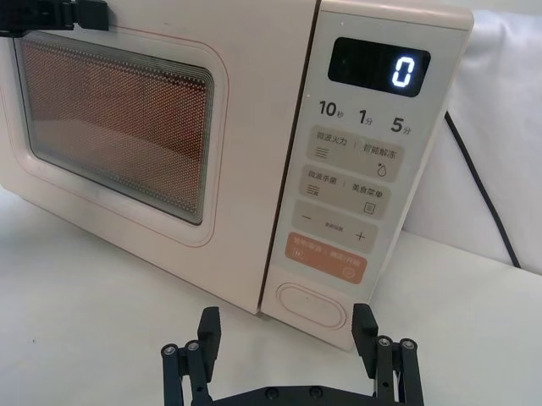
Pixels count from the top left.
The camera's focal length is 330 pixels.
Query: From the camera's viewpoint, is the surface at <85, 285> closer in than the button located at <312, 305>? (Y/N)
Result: N
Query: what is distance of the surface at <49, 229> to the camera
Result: approximately 369mm
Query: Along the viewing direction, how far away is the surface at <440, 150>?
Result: approximately 461mm
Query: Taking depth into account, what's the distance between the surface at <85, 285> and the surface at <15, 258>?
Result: approximately 82mm
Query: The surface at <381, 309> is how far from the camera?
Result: approximately 339mm
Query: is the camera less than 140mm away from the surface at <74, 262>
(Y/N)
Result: N
